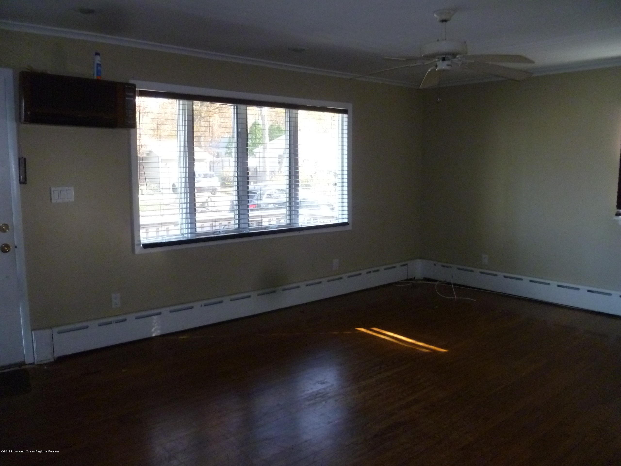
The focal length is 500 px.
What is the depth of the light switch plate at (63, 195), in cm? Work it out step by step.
Opposite edges: (50, 194), (74, 194)
True span: about 17.5 cm
Span in the image = 74 - 50 = 24 px
Depth = focal length * true span / span in the image = 500 * 17.5 / 24 = 364.6 cm
